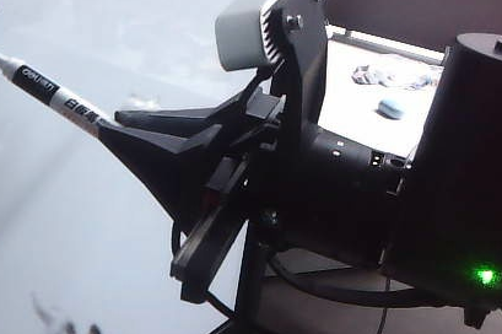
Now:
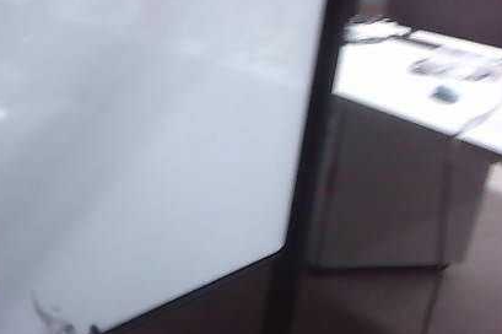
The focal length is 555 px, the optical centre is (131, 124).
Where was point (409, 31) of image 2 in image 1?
[345, 32]
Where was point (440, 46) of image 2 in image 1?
[377, 49]
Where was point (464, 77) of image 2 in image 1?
[406, 87]
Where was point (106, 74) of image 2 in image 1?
[27, 179]
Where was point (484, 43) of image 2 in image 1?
[416, 45]
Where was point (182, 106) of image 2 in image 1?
[123, 193]
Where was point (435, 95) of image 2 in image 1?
[380, 108]
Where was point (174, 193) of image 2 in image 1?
[119, 288]
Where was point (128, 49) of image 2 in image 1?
[54, 146]
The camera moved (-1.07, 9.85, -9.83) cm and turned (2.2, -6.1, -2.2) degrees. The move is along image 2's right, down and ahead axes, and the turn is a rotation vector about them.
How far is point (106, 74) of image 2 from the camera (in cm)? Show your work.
Same point in image 1: (27, 179)
Lens distortion: small
Corrected for the turn = (27, 179) rotated by (-2.2, 6.1, 2.2) degrees = (84, 197)
Disparity in y = 197 − 74 = 123 px
Pixels from centre = 197 − 124 = 73 px
Depth = (focal length × move down − pixels from centre × move ahead) ÷ disparity = (555 × 9.85 − 73 × (-9.83)) ÷ 123 = (5466.75 − (-717.59)) ÷ 123 = 6184.34 ÷ 123 = 50.3 cm
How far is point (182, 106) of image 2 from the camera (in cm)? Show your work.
Same point in image 1: (123, 193)
Lens distortion: small
Corrected for the turn = (123, 193) rotated by (-2.2, 6.1, 2.2) degrees = (179, 216)
Disparity in y = 216 − 106 = 110 px
Pixels from centre = 216 − 124 = 92 px
Depth = (focal length × move down − pixels from centre × move ahead) ÷ disparity = (555 × 9.85 − 92 × (-9.83)) ÷ 110 = (5466.75 − (-904.36)) ÷ 110 = 6371.11 ÷ 110 = 57.9 cm
